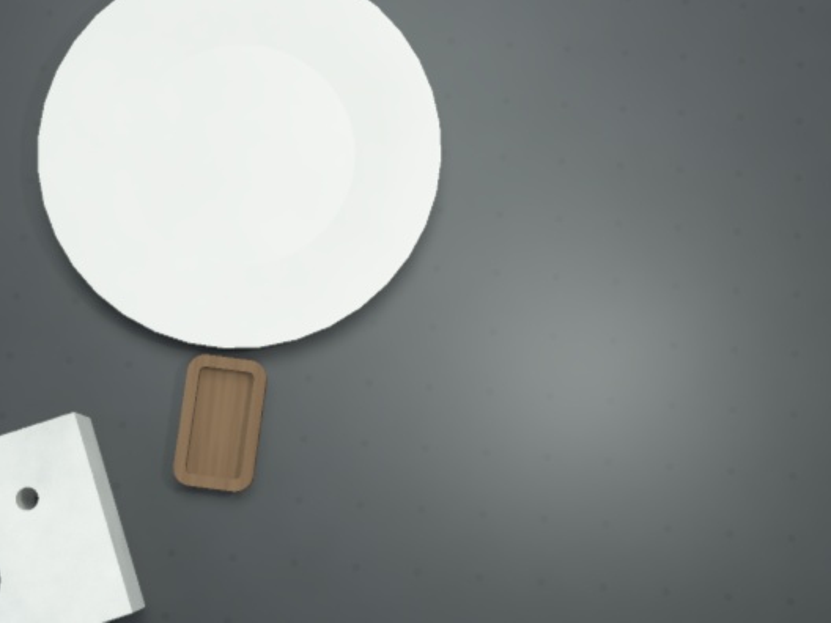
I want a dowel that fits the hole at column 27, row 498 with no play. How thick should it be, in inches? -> 0.5 in
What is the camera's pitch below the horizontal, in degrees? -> 82 degrees
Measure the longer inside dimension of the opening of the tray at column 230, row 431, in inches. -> 2.5 in
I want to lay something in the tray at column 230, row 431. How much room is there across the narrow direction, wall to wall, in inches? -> 1.3 in
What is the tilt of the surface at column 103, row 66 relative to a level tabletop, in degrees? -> 20 degrees
